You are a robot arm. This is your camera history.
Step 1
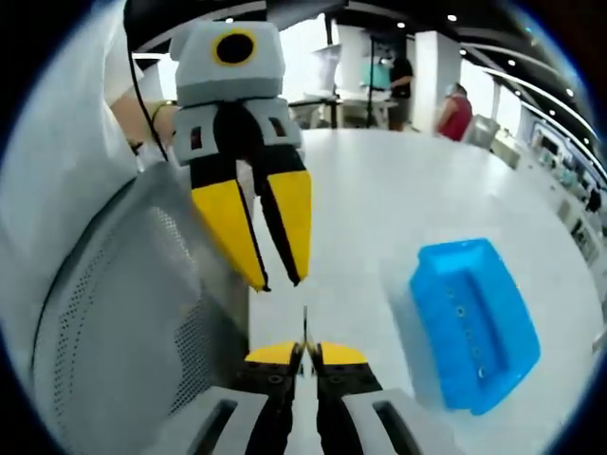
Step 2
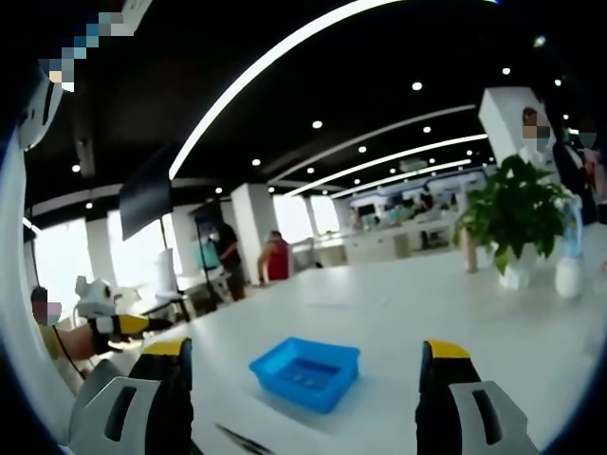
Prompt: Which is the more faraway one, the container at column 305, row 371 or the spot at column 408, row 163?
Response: the spot at column 408, row 163

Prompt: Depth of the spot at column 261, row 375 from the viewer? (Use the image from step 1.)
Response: 2.6 inches

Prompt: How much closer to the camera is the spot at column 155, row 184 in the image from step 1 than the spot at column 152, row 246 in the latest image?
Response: 119.8 inches

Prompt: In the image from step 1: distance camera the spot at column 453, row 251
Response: 7.1 inches

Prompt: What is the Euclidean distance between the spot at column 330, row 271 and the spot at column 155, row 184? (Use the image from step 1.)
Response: 8.6 inches

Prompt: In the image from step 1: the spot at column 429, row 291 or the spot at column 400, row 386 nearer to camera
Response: the spot at column 400, row 386

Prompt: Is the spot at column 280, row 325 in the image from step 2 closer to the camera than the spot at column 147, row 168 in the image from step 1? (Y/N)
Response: N

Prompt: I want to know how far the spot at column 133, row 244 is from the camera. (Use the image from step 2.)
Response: 113.2 inches

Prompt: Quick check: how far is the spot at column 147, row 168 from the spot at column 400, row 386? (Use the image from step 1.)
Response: 12.9 inches

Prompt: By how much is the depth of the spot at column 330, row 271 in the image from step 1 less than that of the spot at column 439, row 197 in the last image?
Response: 158.1 inches

